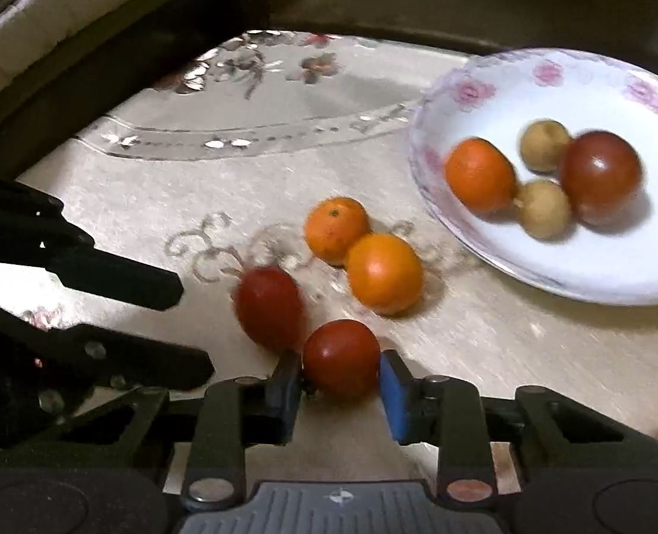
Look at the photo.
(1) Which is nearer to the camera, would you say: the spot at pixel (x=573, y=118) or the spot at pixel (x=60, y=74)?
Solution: The spot at pixel (x=573, y=118)
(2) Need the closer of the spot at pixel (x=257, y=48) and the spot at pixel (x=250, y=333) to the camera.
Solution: The spot at pixel (x=250, y=333)
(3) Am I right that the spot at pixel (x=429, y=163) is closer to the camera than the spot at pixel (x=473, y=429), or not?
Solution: No
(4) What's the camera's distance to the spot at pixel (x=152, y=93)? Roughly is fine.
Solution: Approximately 347mm
